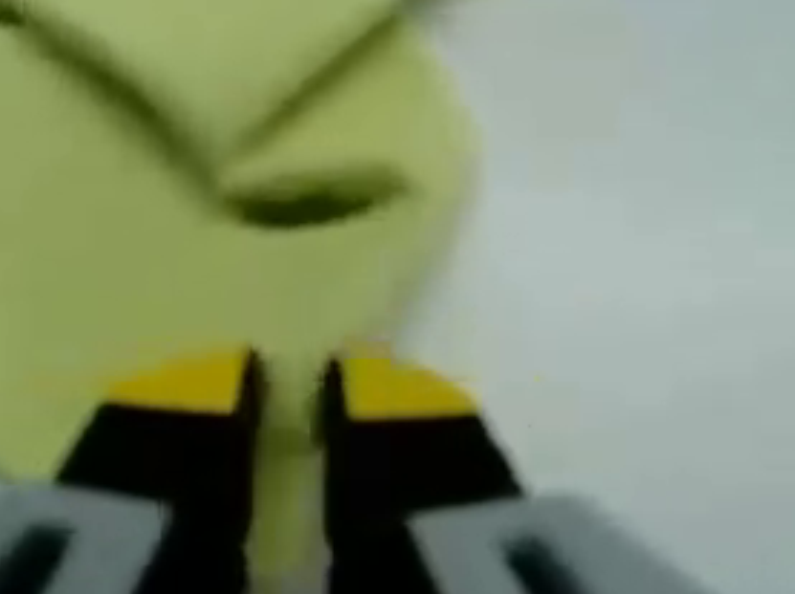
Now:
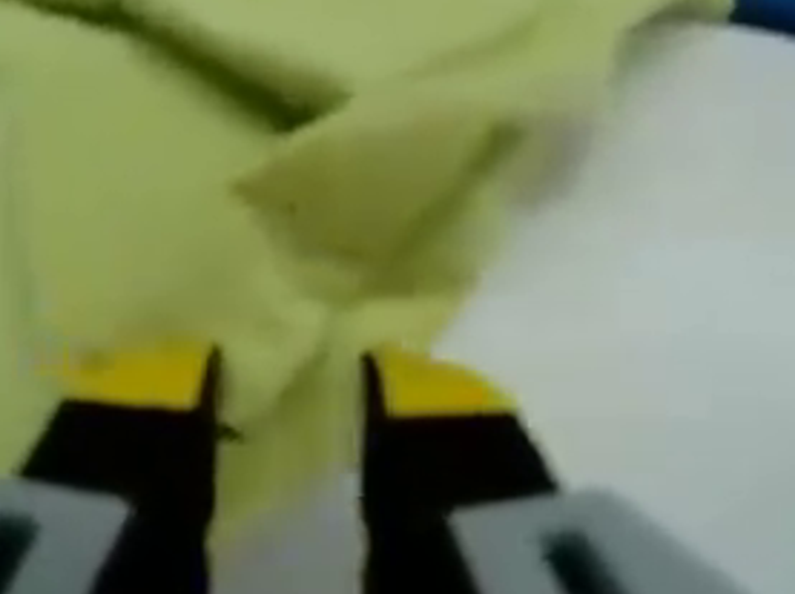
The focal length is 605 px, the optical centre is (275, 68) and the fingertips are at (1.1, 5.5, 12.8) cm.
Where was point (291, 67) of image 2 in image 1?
[126, 49]
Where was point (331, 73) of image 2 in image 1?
[159, 54]
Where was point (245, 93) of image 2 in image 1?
[100, 76]
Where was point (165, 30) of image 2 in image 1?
[35, 22]
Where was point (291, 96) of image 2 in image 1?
[128, 74]
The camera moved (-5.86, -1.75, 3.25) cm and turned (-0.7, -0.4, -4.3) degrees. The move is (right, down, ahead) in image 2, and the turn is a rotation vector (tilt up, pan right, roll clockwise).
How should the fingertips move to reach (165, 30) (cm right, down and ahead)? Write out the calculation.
Same point in image 1: (35, 22)
Lens distortion: too large to triangulate
Depth by eye ≈ 20.4 cm
Right of the camera = (x − centre x) × depth / focal length = (165 − 275) × 20.4 / 605 = -3.7 cm
Down from the camera = (y − centre y) × depth / focal length = (30 − 68) × 20.4 / 605 = -1.3 cm
From the fingertips = (right, down, depth) − fingertips = (-3.7, -1.3, 20.4) − (1.1, 5.5, 12.8) = (-4.8, -6.8, 7.6) cm
Between the fingers? no
